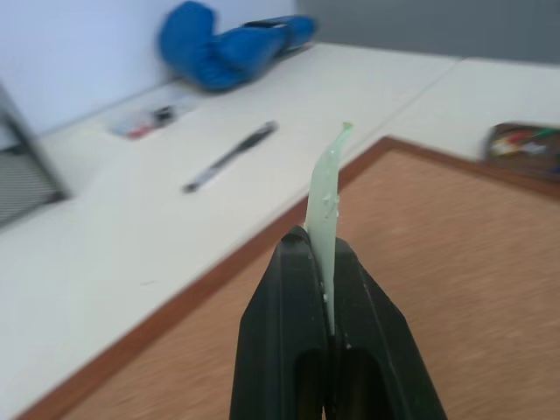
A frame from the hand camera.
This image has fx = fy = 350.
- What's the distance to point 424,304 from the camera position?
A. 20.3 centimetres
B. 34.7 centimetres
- A.
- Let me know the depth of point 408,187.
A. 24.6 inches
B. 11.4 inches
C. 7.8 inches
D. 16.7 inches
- B.
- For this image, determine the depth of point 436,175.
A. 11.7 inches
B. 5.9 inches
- A.
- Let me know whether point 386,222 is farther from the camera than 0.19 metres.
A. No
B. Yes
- B.
